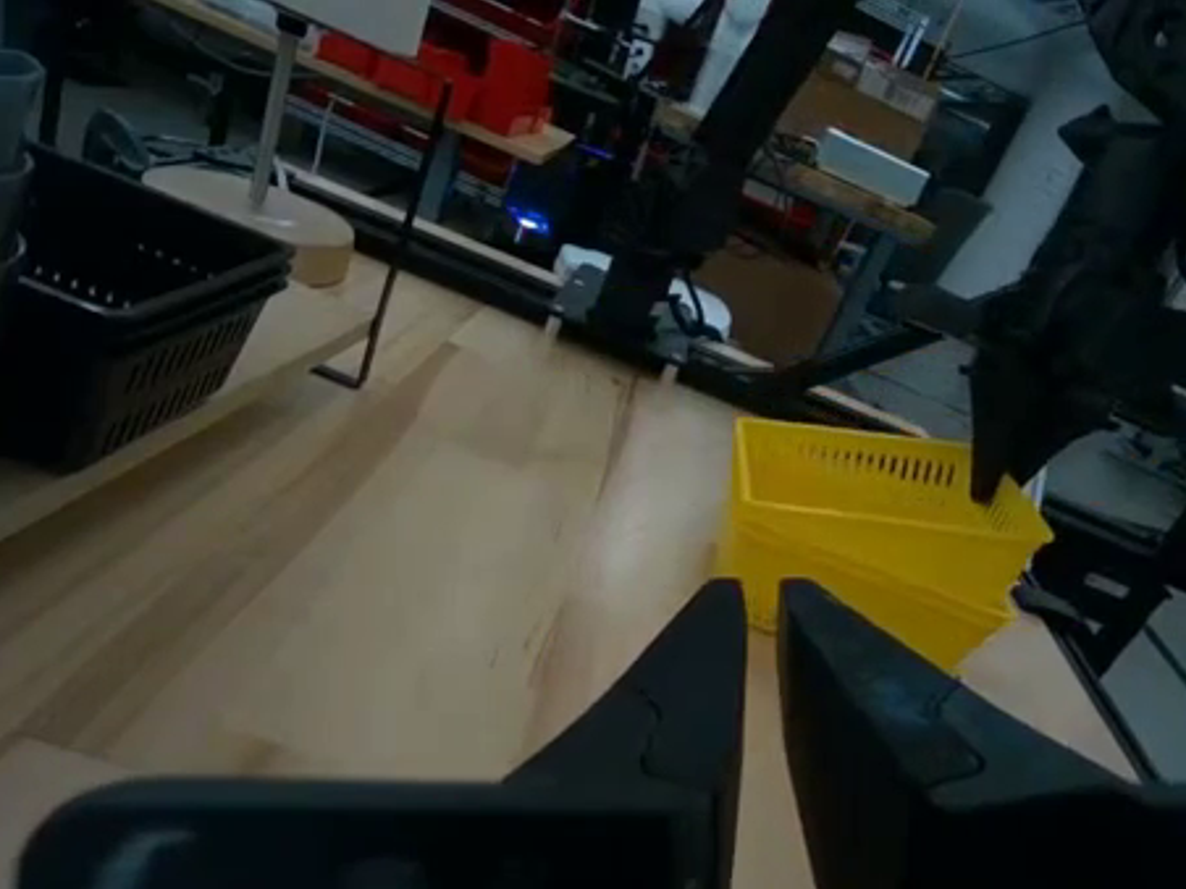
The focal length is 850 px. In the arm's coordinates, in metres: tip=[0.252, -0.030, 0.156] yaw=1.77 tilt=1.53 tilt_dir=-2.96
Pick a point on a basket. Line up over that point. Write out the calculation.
Basket: at (87, 316)
Spot straight below the gripper: below the image
Gap right in the image: about -0.171 m
Gap up in the image: about 0.143 m
Image right, in the arm's axes = (cos(yaw), sin(yaw)) = (cos(1.77), sin(1.77)) = (-0.198, 0.980)
Image up, in the arm's axes = (-sin(yaw), cos(yaw)) = (-0.980, -0.198)
Move = gap right * image right + gap up * image up = -0.171 * (-0.198, 0.980) + 0.143 * (-0.980, -0.198) = (-0.106, -0.196) m
New position = tip + move = (0.252, -0.030) + (-0.106, -0.196) = (0.146, -0.226) m
Distance to move = sqrt((-0.106)^2 + (-0.196)^2) = 0.223 m
Lined up before moving (within 0.02 m)? 0.223 >= 0.02, so no
